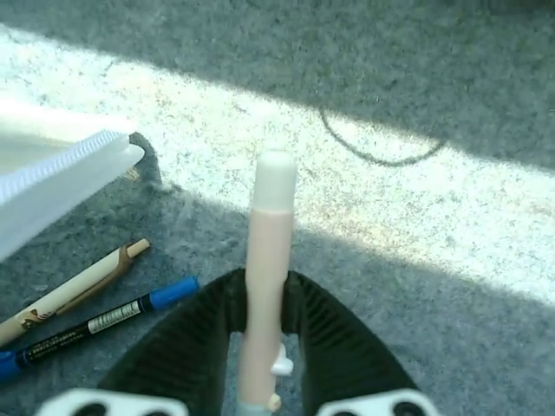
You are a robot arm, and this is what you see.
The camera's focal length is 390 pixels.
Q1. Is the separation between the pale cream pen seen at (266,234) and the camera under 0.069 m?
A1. Nope

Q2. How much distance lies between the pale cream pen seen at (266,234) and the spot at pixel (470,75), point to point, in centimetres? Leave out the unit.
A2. 18.7

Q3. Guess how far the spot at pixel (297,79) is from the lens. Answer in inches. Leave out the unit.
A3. 9.0

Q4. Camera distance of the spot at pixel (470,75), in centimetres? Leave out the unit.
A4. 23.5

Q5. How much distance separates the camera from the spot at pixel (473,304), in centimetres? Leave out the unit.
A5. 22.6

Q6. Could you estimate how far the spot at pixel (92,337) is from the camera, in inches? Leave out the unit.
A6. 8.2

